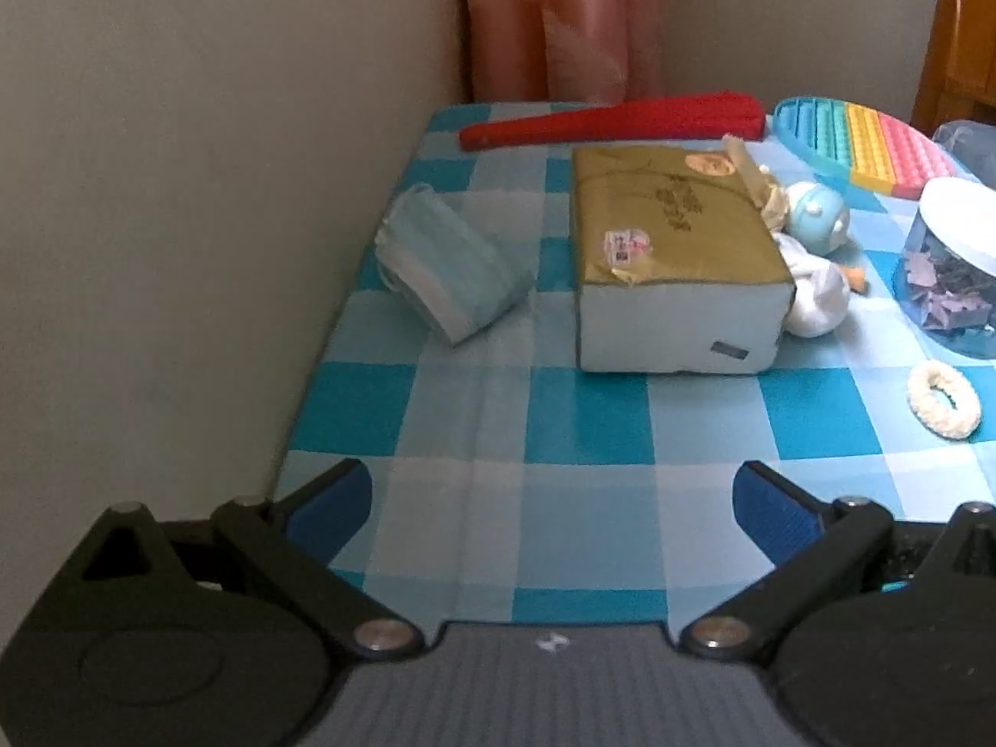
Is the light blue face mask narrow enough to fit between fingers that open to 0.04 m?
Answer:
no
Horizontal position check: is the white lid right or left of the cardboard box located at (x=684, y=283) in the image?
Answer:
right
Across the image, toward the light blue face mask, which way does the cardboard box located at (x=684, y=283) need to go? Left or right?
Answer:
left
